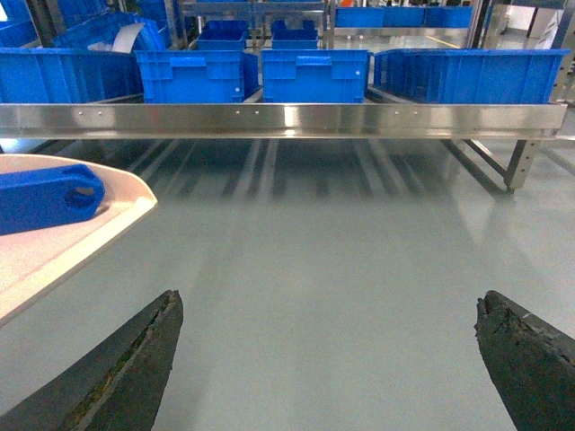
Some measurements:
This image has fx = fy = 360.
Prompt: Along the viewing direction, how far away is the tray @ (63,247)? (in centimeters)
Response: 27.8

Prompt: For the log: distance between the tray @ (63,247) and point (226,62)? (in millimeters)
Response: 941

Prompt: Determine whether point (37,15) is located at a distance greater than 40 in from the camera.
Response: Yes.

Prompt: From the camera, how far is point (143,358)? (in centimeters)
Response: 7.8

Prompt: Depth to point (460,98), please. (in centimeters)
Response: 106.2

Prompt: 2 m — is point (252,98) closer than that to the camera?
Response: Yes.

